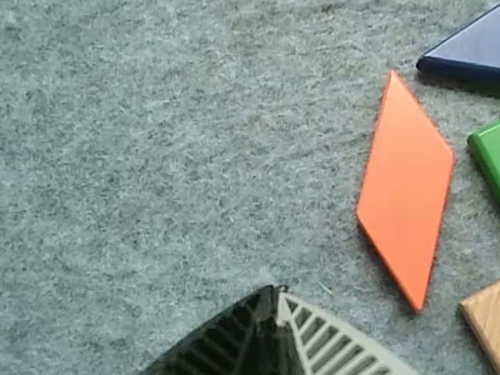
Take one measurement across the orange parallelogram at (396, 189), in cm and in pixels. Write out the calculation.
Actual span ≈ 2.5 cm
Edge pixels: (364, 182), (445, 200)
Span in pixels = √((445 - 364)² + (200 - 182)²) = 83 px
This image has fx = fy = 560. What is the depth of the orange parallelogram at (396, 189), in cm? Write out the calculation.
Distance = focal length · actual span / span in pixels = 560 · 2.5 / 83 = 16.9 cm
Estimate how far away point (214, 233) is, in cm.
18.3
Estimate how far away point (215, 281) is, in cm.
18.0
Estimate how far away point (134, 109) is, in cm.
19.2
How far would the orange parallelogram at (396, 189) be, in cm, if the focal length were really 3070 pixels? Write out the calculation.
Distance = focal length · actual span / span in pixels = 3070 · 2.5 / 83 = 92.5 cm
